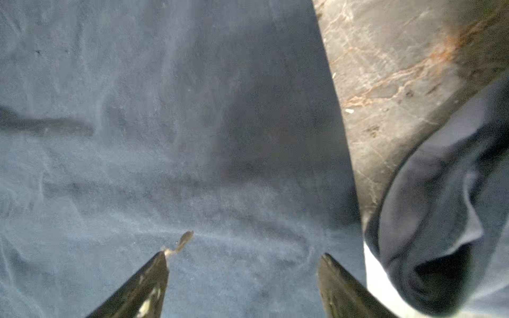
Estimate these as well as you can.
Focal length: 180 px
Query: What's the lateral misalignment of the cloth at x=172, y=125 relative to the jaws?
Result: Left 5.2 cm.
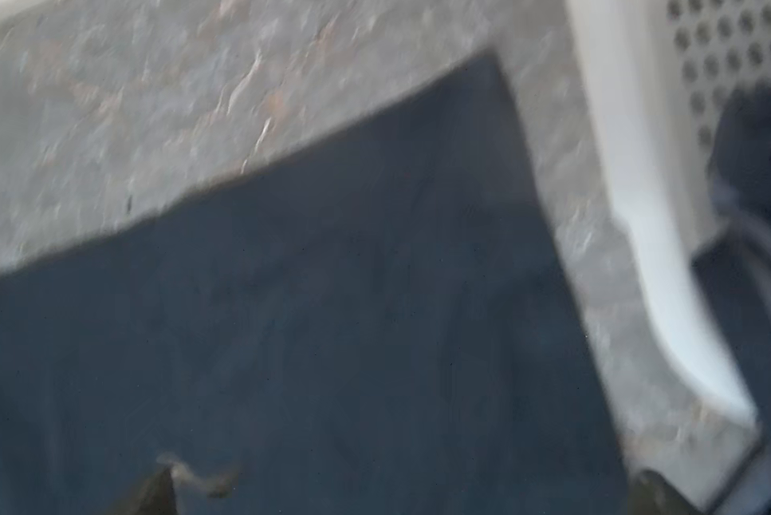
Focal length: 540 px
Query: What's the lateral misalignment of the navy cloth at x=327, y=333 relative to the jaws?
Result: Left 4.4 cm.
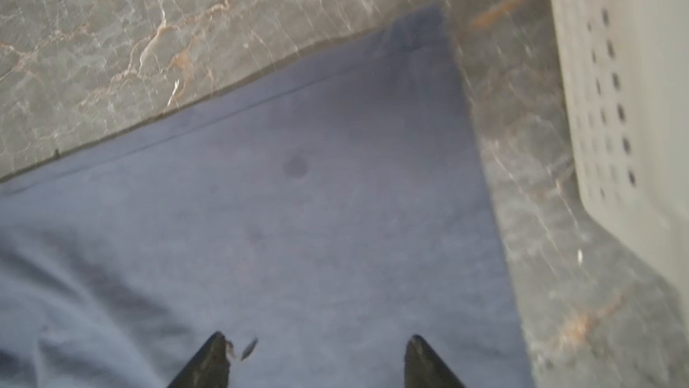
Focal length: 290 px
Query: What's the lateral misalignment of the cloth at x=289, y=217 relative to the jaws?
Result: Left 1.8 cm.
